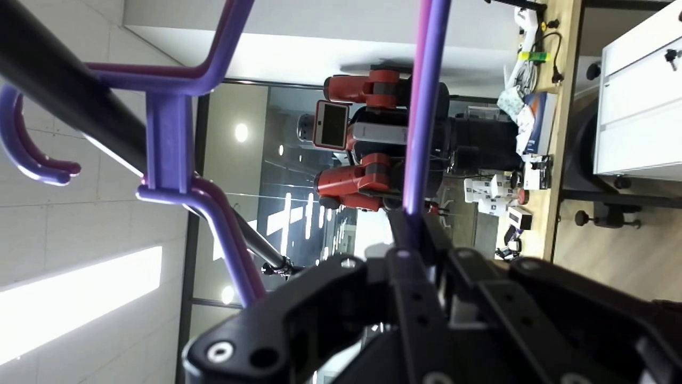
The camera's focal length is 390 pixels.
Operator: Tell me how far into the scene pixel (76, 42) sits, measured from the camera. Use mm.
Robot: 1749 mm
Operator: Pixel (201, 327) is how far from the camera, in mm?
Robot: 3033 mm
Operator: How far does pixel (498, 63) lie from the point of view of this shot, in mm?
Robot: 2035 mm
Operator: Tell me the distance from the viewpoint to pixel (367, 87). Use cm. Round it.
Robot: 221 cm
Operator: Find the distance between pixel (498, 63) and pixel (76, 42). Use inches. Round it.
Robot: 80 in
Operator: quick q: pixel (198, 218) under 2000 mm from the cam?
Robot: no
